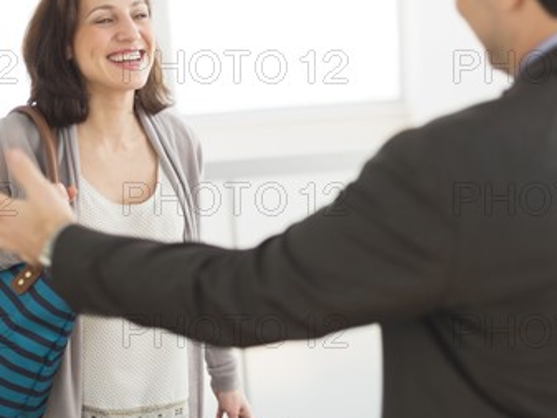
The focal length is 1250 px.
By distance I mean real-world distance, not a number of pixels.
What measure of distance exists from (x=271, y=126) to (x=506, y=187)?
12.6 ft

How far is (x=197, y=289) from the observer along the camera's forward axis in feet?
4.29

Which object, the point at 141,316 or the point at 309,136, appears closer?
the point at 141,316

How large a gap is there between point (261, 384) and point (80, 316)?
2294 millimetres

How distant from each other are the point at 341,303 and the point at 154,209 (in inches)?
41.0

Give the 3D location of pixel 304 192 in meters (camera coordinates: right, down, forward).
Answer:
(0.09, -0.06, 4.48)

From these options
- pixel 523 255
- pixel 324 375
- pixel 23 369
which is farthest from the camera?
pixel 324 375

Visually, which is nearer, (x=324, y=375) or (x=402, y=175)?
(x=402, y=175)

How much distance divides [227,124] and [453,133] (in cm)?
376

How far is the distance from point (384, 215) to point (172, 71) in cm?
372

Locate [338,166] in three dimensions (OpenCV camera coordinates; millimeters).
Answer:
(205, -148, 4310)

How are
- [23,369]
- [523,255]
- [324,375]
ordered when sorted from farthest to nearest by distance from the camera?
[324,375], [23,369], [523,255]

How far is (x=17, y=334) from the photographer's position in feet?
6.92

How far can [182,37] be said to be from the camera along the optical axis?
500cm

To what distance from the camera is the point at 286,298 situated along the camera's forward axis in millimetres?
1263

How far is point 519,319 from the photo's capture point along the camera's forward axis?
4.06 ft

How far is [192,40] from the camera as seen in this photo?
5.00m

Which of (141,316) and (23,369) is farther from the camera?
(23,369)

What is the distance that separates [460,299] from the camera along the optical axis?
4.05 feet

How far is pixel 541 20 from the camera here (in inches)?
50.0

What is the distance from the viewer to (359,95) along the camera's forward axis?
525cm

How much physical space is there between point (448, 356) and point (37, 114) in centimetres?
115

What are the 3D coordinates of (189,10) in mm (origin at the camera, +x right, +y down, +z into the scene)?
(-357, -793, 5014)
